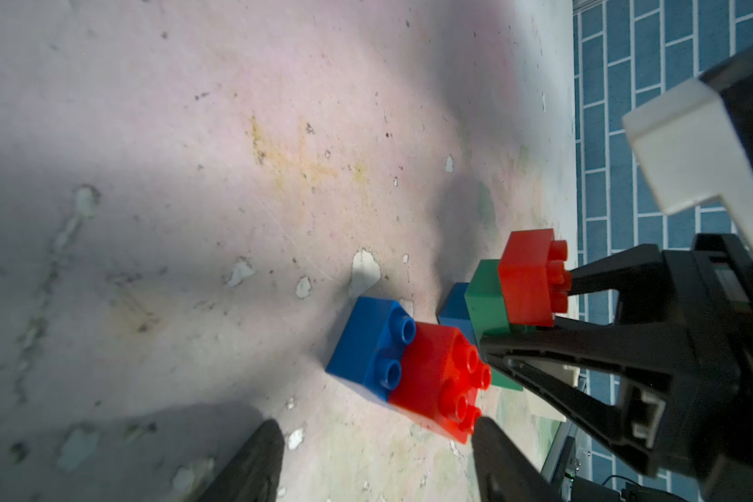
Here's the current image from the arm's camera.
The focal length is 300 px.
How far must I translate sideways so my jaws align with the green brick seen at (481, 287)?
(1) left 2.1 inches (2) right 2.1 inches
(2) right 2.1 inches
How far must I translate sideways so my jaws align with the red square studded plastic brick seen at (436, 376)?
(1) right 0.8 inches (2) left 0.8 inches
(1) right 0.8 inches
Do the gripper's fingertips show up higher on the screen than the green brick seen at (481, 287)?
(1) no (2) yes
(1) no
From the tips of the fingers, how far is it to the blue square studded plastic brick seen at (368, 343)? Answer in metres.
0.023 metres
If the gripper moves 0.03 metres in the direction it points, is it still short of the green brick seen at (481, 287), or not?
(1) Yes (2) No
(1) Yes
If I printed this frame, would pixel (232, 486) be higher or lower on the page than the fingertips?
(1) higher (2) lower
(2) lower
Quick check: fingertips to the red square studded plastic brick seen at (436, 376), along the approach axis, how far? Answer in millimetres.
12 millimetres
